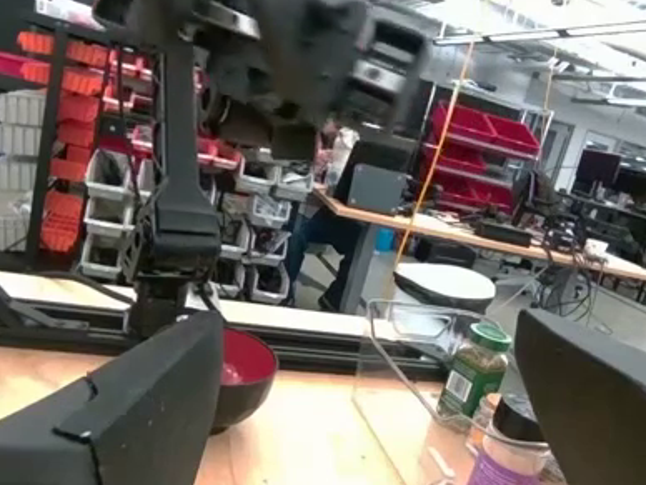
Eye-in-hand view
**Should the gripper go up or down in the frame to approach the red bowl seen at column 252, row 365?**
down

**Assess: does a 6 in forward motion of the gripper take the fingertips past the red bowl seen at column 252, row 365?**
no

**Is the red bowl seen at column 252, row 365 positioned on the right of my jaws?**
no

